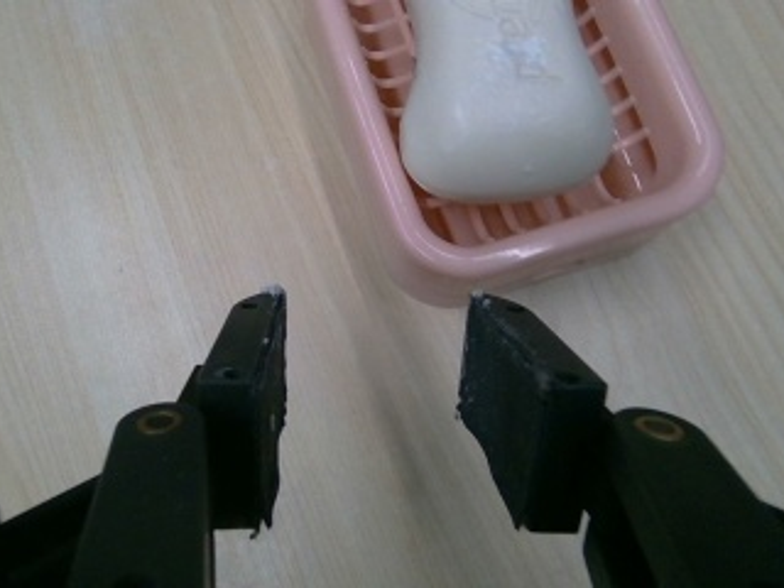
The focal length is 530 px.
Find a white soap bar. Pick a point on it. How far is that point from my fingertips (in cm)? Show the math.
Where the fingertips would meet: at (364, 324), depth ≈ 11.2 cm
White soap bar: at (505, 128), depth ≈ 11.9 cm
Ahead = object depth − fingertip depth = 11.9 − 11.2 = 0.7 cm
Right of the fingertips ≈ 3.2 cm
Down from the fingertips ≈ -4.4 cm
Straight-line distance = √(ahead² + right² + down²) = √(0.7² + 3.2² + (-4.4)²) = 5.5 cm
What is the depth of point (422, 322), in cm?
16.1
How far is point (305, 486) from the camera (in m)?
0.155
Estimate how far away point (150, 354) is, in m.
0.166
